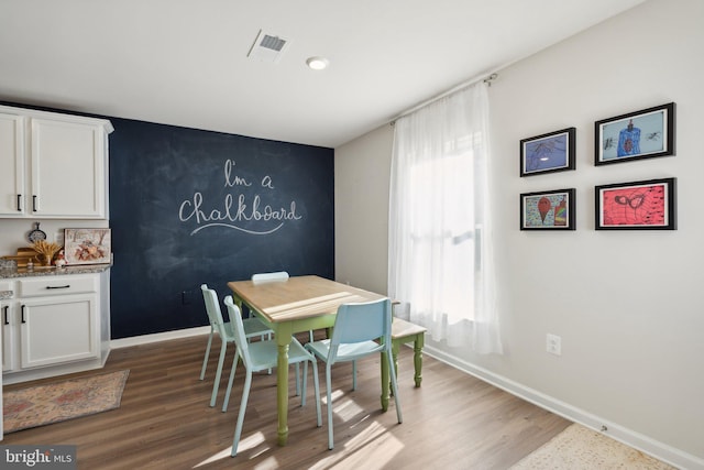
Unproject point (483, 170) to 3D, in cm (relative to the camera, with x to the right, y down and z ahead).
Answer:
(99, -49, 258)

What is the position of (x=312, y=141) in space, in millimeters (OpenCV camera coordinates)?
(-510, -1221, 4473)

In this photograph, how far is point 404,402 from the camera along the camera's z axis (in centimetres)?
239

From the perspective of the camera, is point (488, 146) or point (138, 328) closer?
point (488, 146)

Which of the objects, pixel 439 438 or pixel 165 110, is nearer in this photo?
pixel 439 438

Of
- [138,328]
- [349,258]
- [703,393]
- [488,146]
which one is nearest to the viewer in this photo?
[703,393]

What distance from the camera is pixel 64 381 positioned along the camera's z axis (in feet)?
8.97

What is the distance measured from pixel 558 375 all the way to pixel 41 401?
3.54 m

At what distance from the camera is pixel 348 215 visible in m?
4.58

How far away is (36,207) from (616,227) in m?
4.29

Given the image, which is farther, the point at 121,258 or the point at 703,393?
the point at 121,258

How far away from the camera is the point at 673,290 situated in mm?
1728

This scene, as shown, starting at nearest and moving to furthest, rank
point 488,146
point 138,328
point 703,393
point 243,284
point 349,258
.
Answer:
point 703,393 < point 488,146 < point 243,284 < point 138,328 < point 349,258

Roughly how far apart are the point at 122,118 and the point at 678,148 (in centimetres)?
444

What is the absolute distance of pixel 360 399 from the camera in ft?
8.00

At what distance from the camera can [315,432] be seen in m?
2.04

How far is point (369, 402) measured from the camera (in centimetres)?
240

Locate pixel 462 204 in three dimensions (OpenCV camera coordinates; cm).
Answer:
(89, -25, 277)

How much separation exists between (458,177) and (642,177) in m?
1.21

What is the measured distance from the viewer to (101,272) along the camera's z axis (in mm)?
3035

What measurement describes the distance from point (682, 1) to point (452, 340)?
96.9 inches

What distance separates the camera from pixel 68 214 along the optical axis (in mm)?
3043

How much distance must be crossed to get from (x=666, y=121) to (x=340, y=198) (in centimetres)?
348
